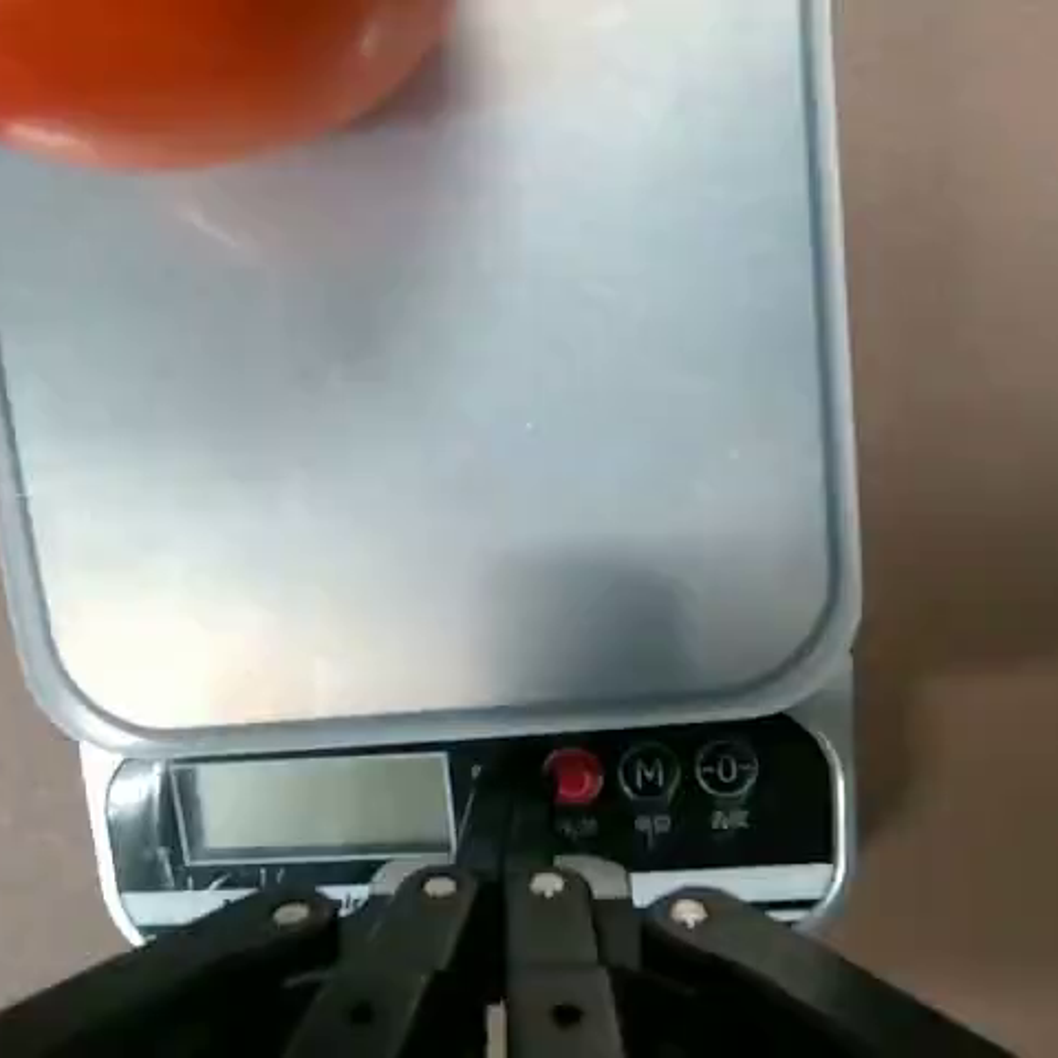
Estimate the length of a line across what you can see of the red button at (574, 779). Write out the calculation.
True size ≈ 1.1 cm
Opposite edges: (574, 748), (574, 805)
Apparent size = 805 − 748 = 57 px
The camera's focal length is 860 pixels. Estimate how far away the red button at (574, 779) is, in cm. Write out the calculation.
Depth = focal length × true size ÷ apparent size = 860 × 1.1 ÷ 57 = 16.6 cm
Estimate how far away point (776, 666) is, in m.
0.142
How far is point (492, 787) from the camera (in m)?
0.145
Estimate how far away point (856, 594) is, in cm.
13.9
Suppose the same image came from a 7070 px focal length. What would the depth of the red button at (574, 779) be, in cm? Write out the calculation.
Depth = focal length × true size ÷ apparent size = 7070 × 1.1 ÷ 57 = 136.4 cm
